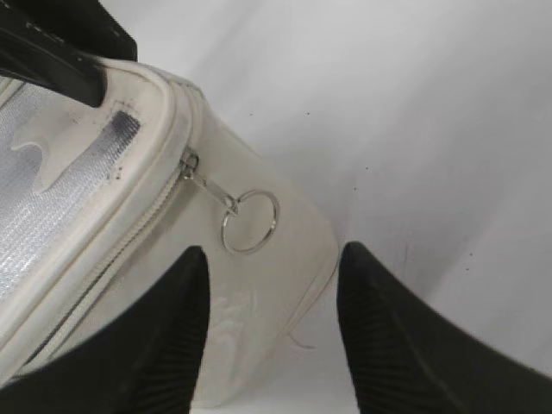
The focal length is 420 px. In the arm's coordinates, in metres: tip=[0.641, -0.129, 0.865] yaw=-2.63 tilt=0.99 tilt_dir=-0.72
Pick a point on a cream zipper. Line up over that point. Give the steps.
Cream zipper: at (129, 237)
Where the gripper would land: (383, 341)
Offset right in the image ≈ -0.040 m
Offset up in the image ≈ 0.014 m
Image right, in the arm's axes = (cos(yaw), sin(yaw)) = (cos(-2.63), sin(-2.63)) = (-0.872, -0.490)
Image up, in the arm's axes = (-sin(yaw), cos(yaw)) = (0.490, -0.872)
Move = offset right × image right + offset up × image up = -0.040 × (-0.872, -0.490) + 0.014 × (0.490, -0.872) = (0.042, 0.007) m
New position = tip + move = (0.641, -0.129) + (0.042, 0.007) = (0.683, -0.122) m
Distance to move = √(0.042² + 0.007²) = 0.043 m
Lined up to begin with (within 0.02 m)? 0.043 ≥ 0.02, so no
